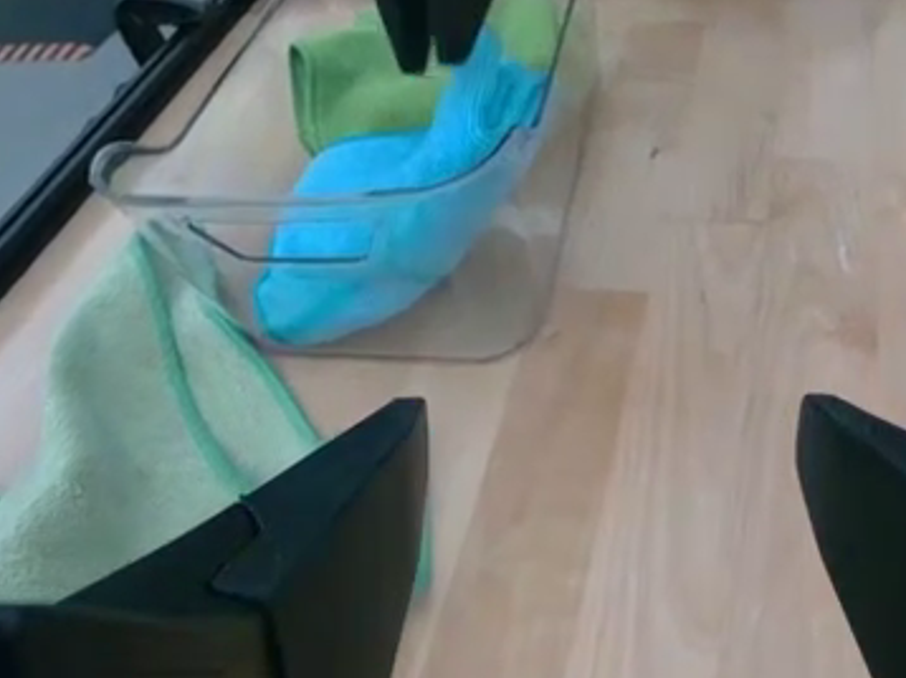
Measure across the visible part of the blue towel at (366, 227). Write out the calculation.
True span ≈ 15.9 cm
Edge pixels: (258, 315), (544, 86)
Span in the image = √((544 − 258)² + (315 − 86)²) = 366 px
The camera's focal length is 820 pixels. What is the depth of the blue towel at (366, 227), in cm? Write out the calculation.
Distance from the camera = focal length × true span ÷ span in the image = 820 × 15.9 ÷ 366 = 35.6 cm
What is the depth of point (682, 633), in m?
0.258
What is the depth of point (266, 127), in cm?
49.3
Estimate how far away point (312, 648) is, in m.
0.067
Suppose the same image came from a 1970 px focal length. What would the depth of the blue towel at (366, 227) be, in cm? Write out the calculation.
Distance from the camera = focal length × true span ÷ span in the image = 1970 × 15.9 ÷ 366 = 85.6 cm
